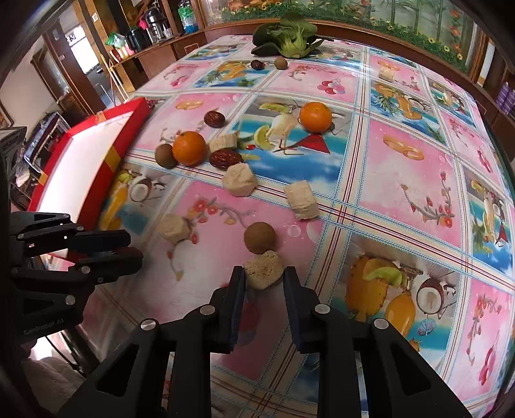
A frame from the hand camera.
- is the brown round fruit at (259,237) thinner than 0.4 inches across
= No.
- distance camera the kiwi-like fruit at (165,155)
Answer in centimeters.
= 17.1
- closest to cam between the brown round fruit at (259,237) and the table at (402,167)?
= brown round fruit
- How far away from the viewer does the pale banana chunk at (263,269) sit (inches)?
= 4.9
